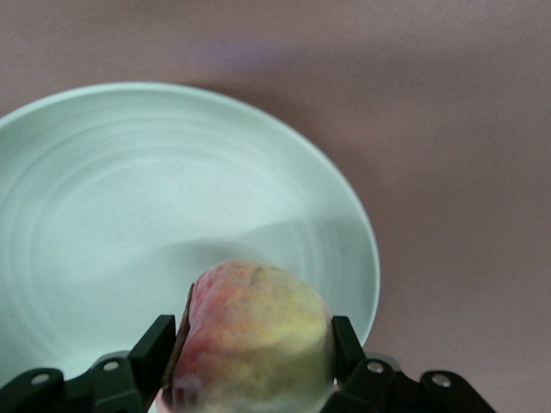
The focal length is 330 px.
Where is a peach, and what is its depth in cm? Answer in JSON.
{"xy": [256, 354], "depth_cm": 11.3}
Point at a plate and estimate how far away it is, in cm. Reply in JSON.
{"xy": [136, 185], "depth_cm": 17.0}
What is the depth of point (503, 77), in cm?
16.8
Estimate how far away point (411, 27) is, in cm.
15.6
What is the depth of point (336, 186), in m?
0.166
